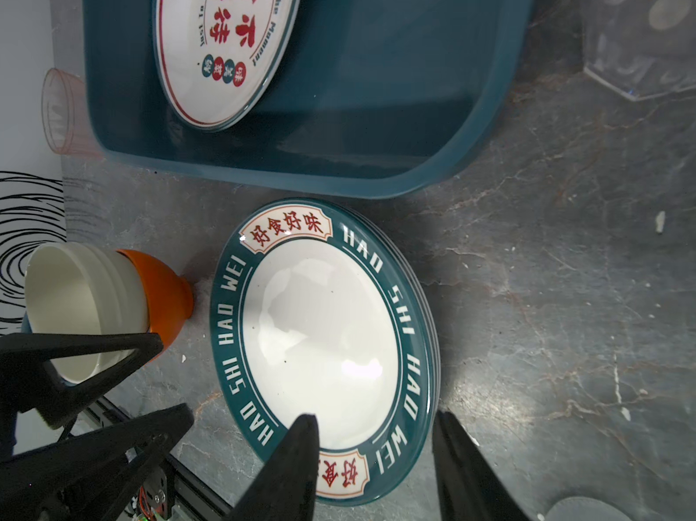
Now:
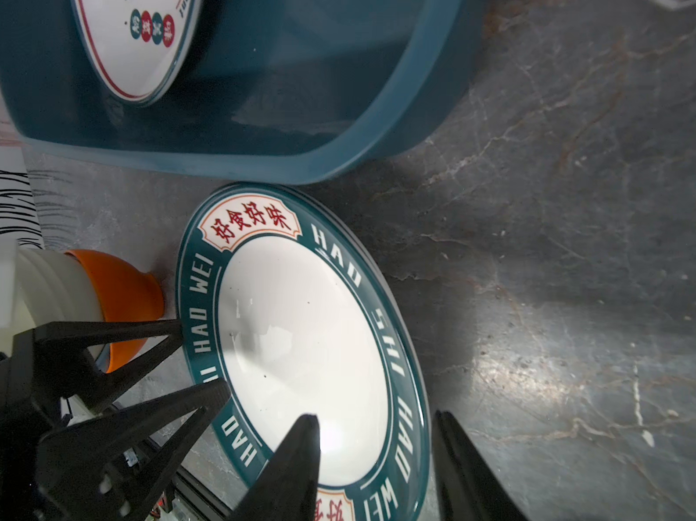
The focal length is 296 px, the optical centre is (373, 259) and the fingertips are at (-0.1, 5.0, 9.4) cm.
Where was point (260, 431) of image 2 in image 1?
[276, 413]
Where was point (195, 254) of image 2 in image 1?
[231, 256]
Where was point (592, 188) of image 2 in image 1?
[581, 217]
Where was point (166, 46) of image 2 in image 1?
[236, 85]
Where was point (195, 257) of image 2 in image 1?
[230, 259]
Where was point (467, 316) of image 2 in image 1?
[482, 315]
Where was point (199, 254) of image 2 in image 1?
[235, 256]
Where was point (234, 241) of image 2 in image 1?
[268, 244]
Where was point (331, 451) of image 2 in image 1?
[346, 420]
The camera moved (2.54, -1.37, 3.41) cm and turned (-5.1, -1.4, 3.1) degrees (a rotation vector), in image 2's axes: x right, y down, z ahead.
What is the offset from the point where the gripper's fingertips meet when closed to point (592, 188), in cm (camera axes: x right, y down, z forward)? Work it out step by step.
Match in image 1: (581, 217)
Lens distortion: small
With the camera's turn undone = (581, 217) rotated by (5.1, 1.4, -3.1) degrees = (593, 177)
Shift in y = 177 - 188 = -11 px
Pixels from centre = 177 - 259 = -82 px
Depth = (focal length * move down - pixels from centre * move ahead) / shift = (296 * (-1.37) - (-82) * 3.41) / (-11) = (-405.52 - (-279.62)) / (-11) = -125.9 / (-11) = 11.4 cm
Right of the camera ≈ 8.5 cm
Down from the camera ≈ -2.6 cm
Offset = (right, down, depth) - fingertips = (8.5, -2.6, 11.4) - (-0.1, 5.0, 9.4) = (8.6, -7.6, 2.0) cm
Would closing now pinch that exact spot? no
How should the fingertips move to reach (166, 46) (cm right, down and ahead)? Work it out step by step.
Match in image 1: (236, 85)
Lens distortion: small
With the camera's turn undone = (236, 85) rotated by (5.1, 1.4, -3.1) degrees = (227, 58)
Shift in x = 227 - 166 = 61 px
Pixels from centre = 227 - 373 = -146 px
Depth = (focal length * move right - pixels from centre * move ahead) / shift = (296 * 2.54 - (-146) * 3.41) / 61 = (751.84 - (-497.86)) / 61 = 1249.7 / 61 = 20.5 cm
Right of the camera ≈ -14.4 cm
Down from the camera ≈ -13.9 cm
Offset = (right, down, depth) - fingertips = (-14.4, -13.9, 20.5) - (-0.1, 5.0, 9.4) = (-14.3, -18.9, 11.1) cm
Would closing now pinch that exact spot? no
